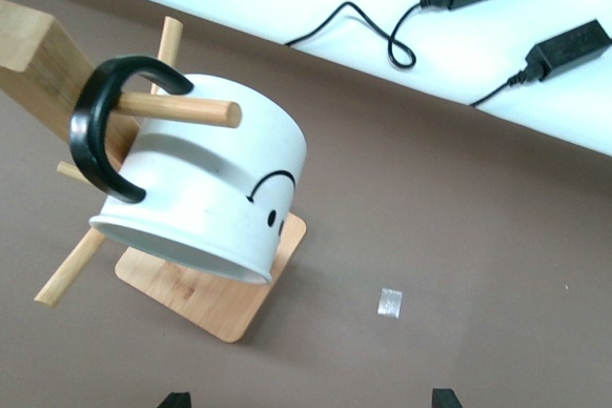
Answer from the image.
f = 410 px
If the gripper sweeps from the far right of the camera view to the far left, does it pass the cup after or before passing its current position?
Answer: after
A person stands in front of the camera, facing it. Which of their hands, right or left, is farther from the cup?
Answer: left
